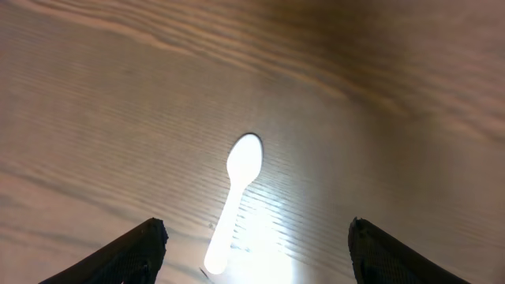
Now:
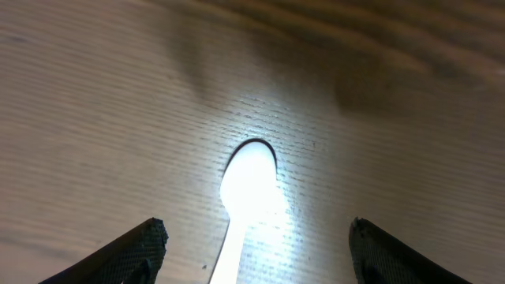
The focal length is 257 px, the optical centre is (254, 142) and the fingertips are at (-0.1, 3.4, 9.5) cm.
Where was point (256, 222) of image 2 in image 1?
[249, 191]
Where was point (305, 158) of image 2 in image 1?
[283, 148]
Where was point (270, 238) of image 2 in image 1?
[259, 204]
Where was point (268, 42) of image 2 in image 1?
[262, 78]
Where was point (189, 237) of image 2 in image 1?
[204, 200]
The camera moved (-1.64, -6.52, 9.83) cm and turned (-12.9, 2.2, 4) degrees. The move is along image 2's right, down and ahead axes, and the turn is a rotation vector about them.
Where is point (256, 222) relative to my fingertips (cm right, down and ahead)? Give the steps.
Same point in image 1: (249, 191)
Lens distortion: small
Without the rotation = (249, 191) rotated by (12.9, -2.2, -4) degrees = (241, 133)
Shift in y = 133 − 222 = -89 px
Pixels from centre = 133 − 142 = -9 px
Depth = (focal length × move down − pixels from centre × move ahead) ÷ shift = (257 × (-6.52) − (-9) × 9.83) ÷ (-89) = (-1675.64 − (-88.47)) ÷ (-89) = -1587.17 ÷ (-89) = 17.8 cm
Right of the camera = (x − centre x) × depth ÷ focal length = (256 − 254) × 17.8 ÷ 257 = 0.1 cm
Down from the camera = (y − centre y) × depth ÷ focal length = (222 − 142) × 17.8 ÷ 257 = 5.5 cm
From the fingertips = (right, down, depth) − fingertips = (0.1, 5.5, 17.8) − (-0.1, 3.4, 9.5) = (0.2, 2.1, 8.3) cm
Is that point where the fingertips would close? no
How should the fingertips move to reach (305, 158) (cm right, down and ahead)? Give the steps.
Same point in image 1: (283, 148)
Lens distortion: small
Without the rotation = (283, 148) rotated by (12.9, -2.2, -4) degrees = (272, 88)
Shift in y = 88 − 158 = -70 px
Pixels from centre = 88 − 142 = -54 px
Depth = (focal length × move down − pixels from centre × move ahead) ÷ shift = (257 × (-6.52) − (-54) × 9.83) ÷ (-70) = (-1675.64 − (-530.82)) ÷ (-70) = -1144.82 ÷ (-70) = 16.4 cm
Right of the camera = (x − centre x) × depth ÷ focal length = (305 − 254) × 16.4 ÷ 257 = 3.3 cm
Down from the camera = (y − centre y) × depth ÷ focal length = (158 − 142) × 16.4 ÷ 257 = 1.0 cm
From the fingertips = (right, down, depth) − fingertips = (3.3, 1.0, 16.4) − (-0.1, 3.4, 9.5) = (3.4, -2.4, 6.9) cm
Is that point where the fingertips would close? no
